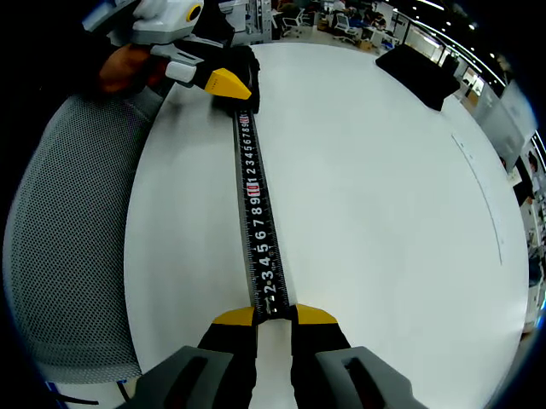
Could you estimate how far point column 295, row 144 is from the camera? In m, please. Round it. About 0.17 m.
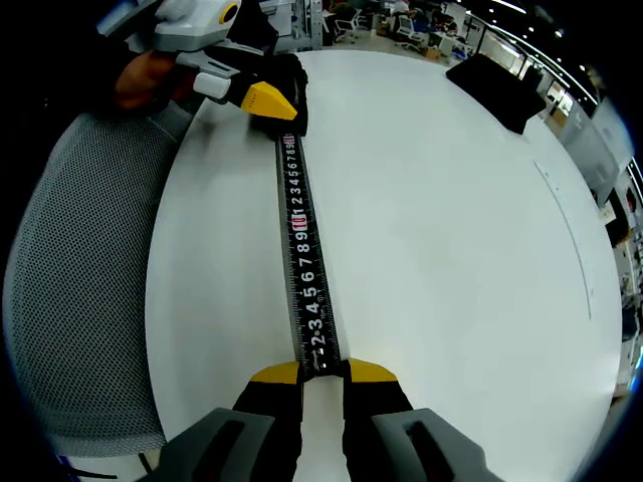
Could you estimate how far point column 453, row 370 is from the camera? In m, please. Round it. About 0.12 m.
